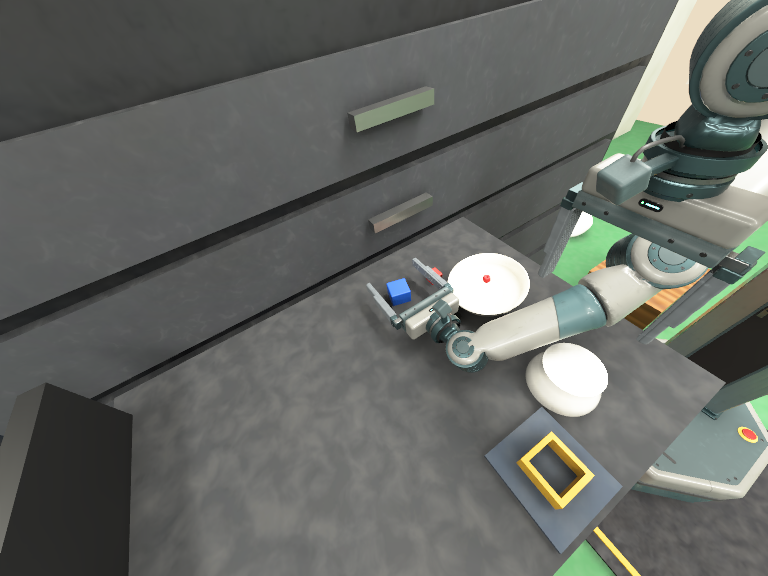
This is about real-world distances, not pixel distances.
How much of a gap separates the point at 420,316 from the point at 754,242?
8.648 feet

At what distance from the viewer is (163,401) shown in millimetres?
606

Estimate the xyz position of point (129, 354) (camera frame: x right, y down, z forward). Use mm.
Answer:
(-583, 152, 629)

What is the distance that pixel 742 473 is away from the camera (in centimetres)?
85.5

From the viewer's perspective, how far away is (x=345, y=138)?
0.59m

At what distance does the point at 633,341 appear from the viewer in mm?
567

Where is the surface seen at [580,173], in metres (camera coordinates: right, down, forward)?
(0.897, -0.523, 1.254)

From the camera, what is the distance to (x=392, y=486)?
1.499ft

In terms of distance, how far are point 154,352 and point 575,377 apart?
89.8cm

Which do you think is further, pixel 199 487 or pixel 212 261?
pixel 212 261

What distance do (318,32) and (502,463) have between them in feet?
2.62

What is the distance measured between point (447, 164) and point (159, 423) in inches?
37.02

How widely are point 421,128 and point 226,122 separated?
0.43m

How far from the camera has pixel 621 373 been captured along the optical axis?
1.737ft

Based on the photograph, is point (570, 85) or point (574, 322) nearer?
point (574, 322)

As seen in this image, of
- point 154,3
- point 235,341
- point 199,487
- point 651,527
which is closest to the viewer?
point 154,3

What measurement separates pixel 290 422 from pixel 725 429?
55.72 inches

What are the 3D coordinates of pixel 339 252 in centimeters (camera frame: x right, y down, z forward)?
(-12.6, -10.1, 77.8)

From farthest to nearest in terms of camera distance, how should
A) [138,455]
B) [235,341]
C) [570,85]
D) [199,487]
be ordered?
[570,85] → [235,341] → [138,455] → [199,487]

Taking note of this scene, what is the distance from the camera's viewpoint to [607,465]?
17.37 inches

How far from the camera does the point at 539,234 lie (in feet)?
4.64

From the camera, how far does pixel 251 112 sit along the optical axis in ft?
1.57

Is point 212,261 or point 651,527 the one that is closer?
point 212,261
